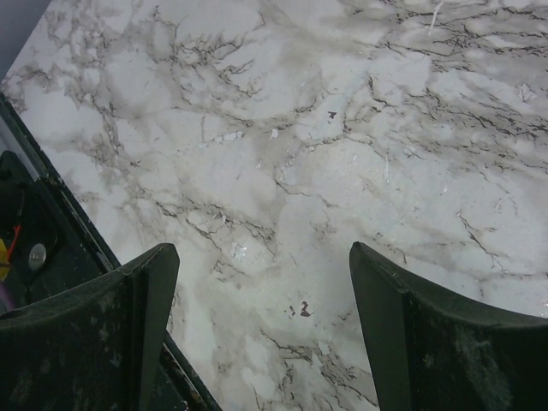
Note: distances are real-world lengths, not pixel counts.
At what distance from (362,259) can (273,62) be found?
209 mm

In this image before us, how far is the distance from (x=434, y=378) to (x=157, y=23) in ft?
1.355

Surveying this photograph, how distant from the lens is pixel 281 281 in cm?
23.2

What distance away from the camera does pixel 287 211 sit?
242mm

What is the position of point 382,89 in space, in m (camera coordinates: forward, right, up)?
(0.229, 0.072, 0.081)

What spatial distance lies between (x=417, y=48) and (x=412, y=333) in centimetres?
20.9

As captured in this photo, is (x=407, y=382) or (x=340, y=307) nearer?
(x=407, y=382)

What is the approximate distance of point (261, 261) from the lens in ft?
0.795

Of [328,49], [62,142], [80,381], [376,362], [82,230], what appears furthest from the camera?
[62,142]

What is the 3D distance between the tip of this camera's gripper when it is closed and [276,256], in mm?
90

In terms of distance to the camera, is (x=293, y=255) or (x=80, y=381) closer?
(x=80, y=381)

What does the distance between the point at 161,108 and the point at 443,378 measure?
0.329 meters

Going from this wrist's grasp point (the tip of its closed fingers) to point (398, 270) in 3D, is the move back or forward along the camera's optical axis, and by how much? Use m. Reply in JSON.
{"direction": "back", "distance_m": 0.043}

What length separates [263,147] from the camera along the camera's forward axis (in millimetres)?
264

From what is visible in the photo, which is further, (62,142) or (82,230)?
(62,142)

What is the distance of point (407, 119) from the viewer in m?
0.217

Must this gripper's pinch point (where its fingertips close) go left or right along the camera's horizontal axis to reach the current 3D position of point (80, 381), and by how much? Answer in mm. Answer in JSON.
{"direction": "left", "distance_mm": 39}

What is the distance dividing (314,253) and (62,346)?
171 mm

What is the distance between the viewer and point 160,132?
322 mm

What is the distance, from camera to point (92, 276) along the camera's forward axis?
12.73 inches

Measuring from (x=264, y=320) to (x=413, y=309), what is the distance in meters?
0.166

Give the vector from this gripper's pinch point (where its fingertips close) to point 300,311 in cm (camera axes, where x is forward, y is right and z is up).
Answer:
(7.2, 2.2, -4.8)

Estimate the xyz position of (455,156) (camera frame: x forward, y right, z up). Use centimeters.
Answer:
(19.9, 10.7, 3.1)

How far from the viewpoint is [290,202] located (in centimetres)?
24.2

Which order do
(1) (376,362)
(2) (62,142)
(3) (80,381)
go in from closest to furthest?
1. (3) (80,381)
2. (1) (376,362)
3. (2) (62,142)

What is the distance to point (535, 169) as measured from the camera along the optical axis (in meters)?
0.179

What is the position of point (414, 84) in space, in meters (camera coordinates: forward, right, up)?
(0.220, 0.091, 0.082)
